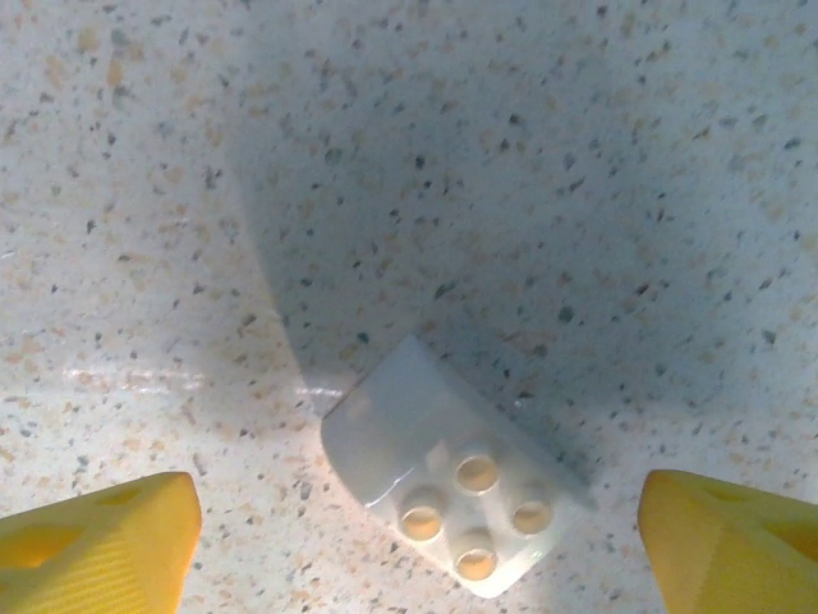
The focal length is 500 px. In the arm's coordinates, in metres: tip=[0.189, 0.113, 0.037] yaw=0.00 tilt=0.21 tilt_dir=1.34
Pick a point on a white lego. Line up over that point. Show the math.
White lego: at (416, 444)
Going straight down, the gripper lands at: (414, 456)
Offset right in the picture ≈ 0.000 m
Offset up in the picture ≈ 0.002 m
Picture right, in the arm's axes = (cos(yaw), sin(yaw)) = (cos(0.00), sin(0.00)) = (1.000, 0.000)
Picture up, in the arm's axes = (-sin(yaw), cos(yaw)) = (0.000, 1.000)
Move = offset right × picture right + offset up × picture up = 0.000 × (1.000, 0.000) + 0.002 × (0.000, 1.000) = (0.000, 0.002) m
Target = tip + move = (0.189, 0.113) + (0.000, 0.002) = (0.189, 0.115) m
Distance to move = √(0.000² + 0.002²) = 0.002 m
Lined up before moving (within 0.02 m)? 0.002 < 0.02, so yes
